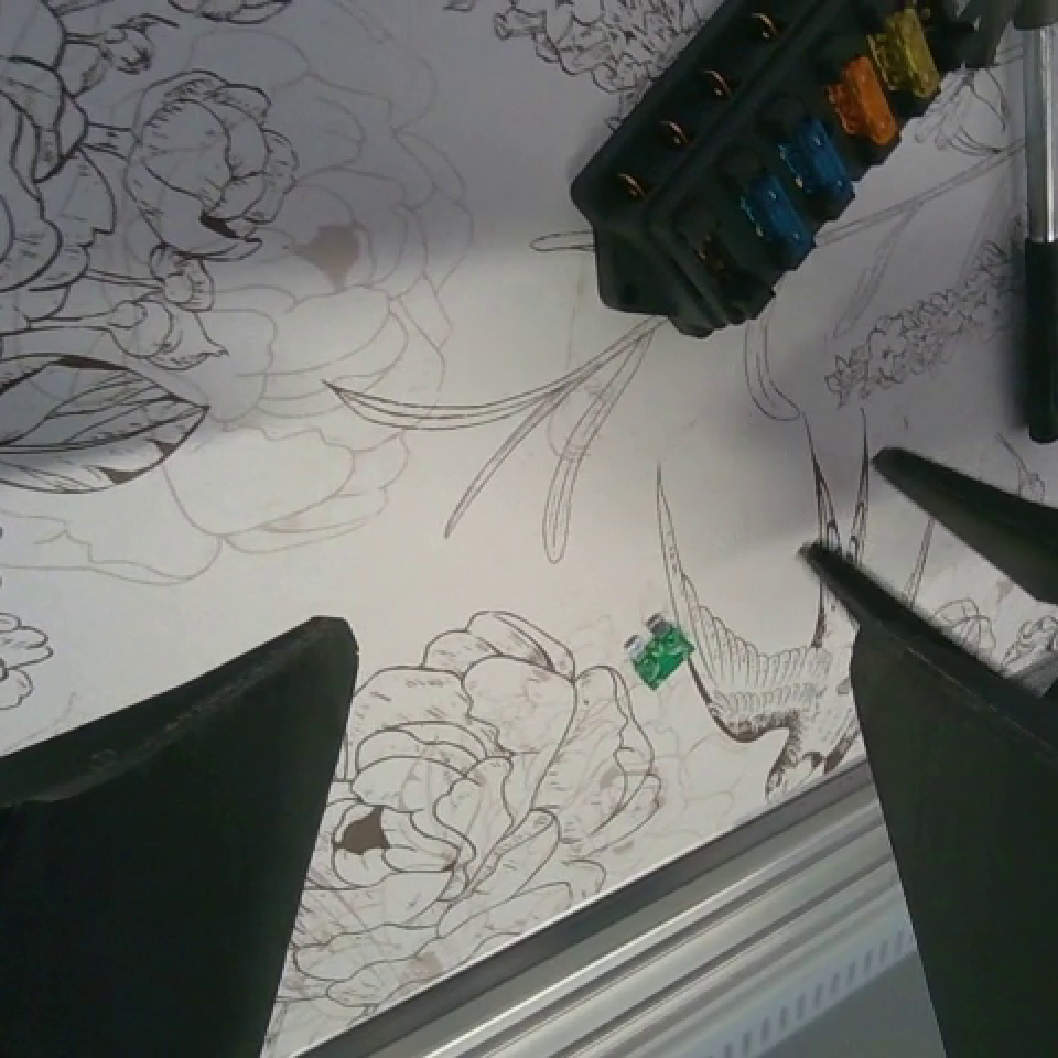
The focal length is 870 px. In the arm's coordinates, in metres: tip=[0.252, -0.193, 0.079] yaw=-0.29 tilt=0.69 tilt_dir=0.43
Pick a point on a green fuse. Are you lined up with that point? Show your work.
Green fuse: at (660, 655)
Going straight down, the gripper lands at: (420, 493)
Error right in the picture: about 0.071 m
Error up in the picture: about -0.072 m
Picture right, in the arm's axes = (cos(yaw), sin(yaw)) = (cos(-0.29), sin(-0.29)) = (0.958, -0.286)
Picture up, in the arm's axes = (-sin(yaw), cos(yaw)) = (0.286, 0.958)
Move = error right * picture right + error up * picture up = 0.071 * (0.958, -0.286) + (-0.072) * (0.286, 0.958) = (0.047, -0.089) m
Goal = tip + move = (0.252, -0.193) + (0.047, -0.089) = (0.299, -0.282) m
Distance to move = sqrt(0.047^2 + (-0.089)^2) = 0.101 m
Lined up (within 0.02 m)? 0.101 >= 0.02, so no
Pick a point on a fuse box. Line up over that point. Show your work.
Fuse box: at (743, 153)
Going straight down, the gripper lands at: (420, 493)
Error right in the picture: about 0.067 m
Error up in the picture: about 0.074 m
Picture right, in the arm's axes = (cos(yaw), sin(yaw)) = (cos(-0.29), sin(-0.29)) = (0.958, -0.286)
Picture up, in the arm's axes = (-sin(yaw), cos(yaw)) = (0.286, 0.958)
Move = error right * picture right + error up * picture up = 0.067 * (0.958, -0.286) + 0.074 * (0.286, 0.958) = (0.085, 0.052) m
Goal = tip + move = (0.252, -0.193) + (0.085, 0.052) = (0.337, -0.141) m
Distance to move = sqrt(0.085^2 + 0.052^2) = 0.100 m
Already lined up (within 0.02 m)? 0.100 >= 0.02, so no
